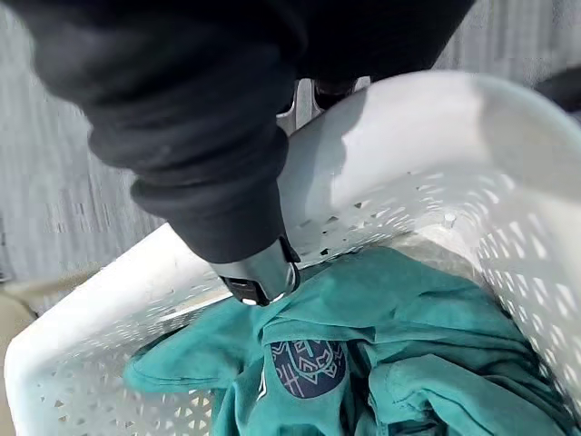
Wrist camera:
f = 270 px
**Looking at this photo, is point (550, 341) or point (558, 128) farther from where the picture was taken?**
Point (550, 341).

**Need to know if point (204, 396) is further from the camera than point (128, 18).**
Yes.

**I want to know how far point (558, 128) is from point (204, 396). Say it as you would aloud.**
Twenty-five centimetres.

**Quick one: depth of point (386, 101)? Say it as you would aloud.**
Six centimetres.

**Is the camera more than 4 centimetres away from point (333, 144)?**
Yes.

